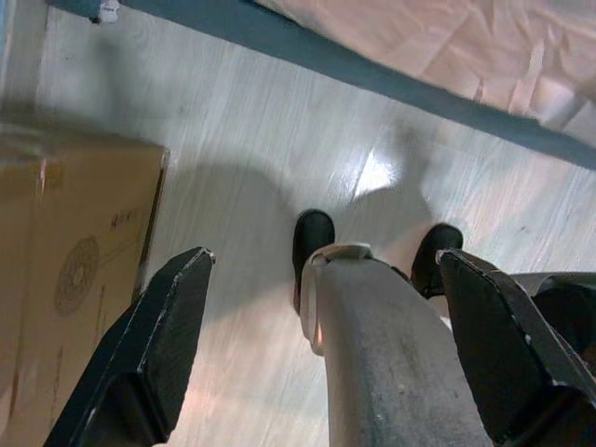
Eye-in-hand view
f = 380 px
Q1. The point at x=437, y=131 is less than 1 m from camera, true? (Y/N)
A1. Y

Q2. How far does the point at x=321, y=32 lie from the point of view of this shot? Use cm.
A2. It's 37.5 cm away.

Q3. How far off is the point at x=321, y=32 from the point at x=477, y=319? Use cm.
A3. Around 35.5 cm.

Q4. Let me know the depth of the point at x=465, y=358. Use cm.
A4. Close to 9.3 cm.

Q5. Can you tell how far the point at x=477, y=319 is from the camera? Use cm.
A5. Estimated at 8.9 cm.

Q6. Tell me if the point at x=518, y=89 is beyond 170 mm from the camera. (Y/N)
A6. Y

